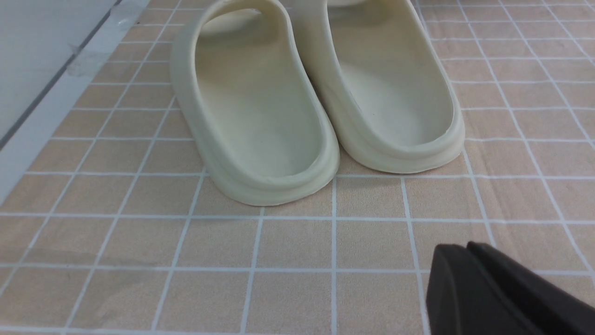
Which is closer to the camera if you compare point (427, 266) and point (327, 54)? Point (427, 266).
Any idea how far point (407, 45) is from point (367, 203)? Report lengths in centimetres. Approximately 15.1 cm.
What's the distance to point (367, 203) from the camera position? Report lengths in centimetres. Approximately 28.1 cm.
